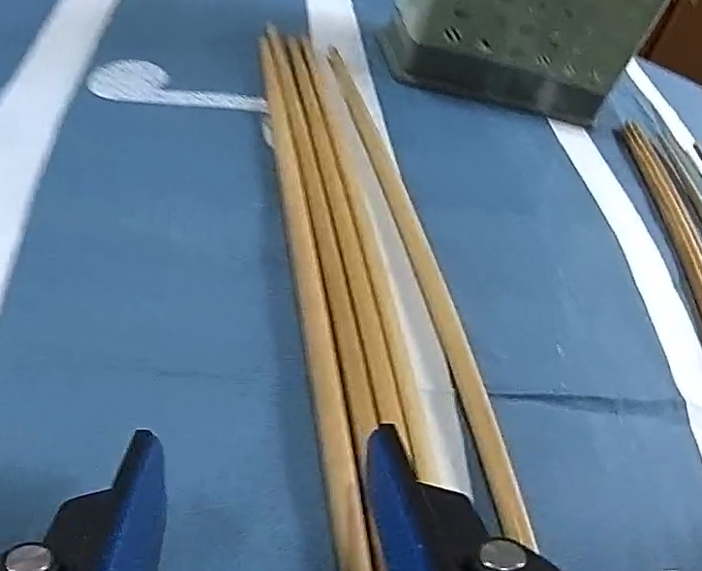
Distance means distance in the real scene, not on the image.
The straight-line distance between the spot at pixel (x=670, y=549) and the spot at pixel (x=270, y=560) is 12.9 centimetres.
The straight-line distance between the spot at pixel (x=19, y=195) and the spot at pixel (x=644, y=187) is 29.9 centimetres.
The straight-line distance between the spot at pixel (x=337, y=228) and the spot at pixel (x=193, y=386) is 7.4 centimetres.
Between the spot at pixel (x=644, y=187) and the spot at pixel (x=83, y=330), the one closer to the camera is the spot at pixel (x=83, y=330).
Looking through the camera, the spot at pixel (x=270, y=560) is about 12.7 centimetres away.
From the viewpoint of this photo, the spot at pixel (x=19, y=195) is 17.1 centimetres away.
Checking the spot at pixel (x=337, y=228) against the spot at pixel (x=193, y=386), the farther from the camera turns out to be the spot at pixel (x=337, y=228).
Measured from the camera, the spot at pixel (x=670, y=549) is 16.0 centimetres away.
